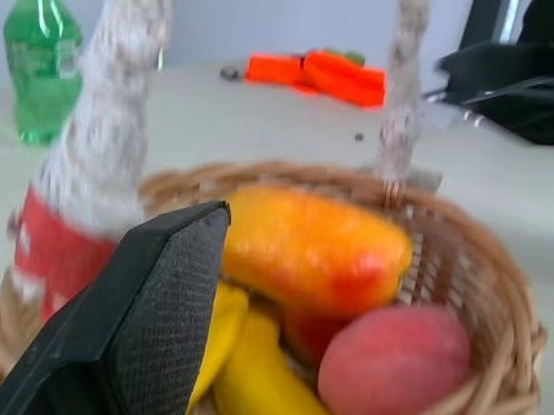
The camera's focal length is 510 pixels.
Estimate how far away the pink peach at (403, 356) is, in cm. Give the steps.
Physical size ≈ 6.4 cm
Opposite edges: (328, 407), (457, 321)
Apparent size = √((457 − 328)² + (407 − 321)²) = 155 px
Depth = focal length × physical size / apparent size = 510 × 6.4 / 155 = 21.1 cm
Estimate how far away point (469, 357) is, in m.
0.212
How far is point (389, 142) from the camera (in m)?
0.256
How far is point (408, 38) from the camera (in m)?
0.227
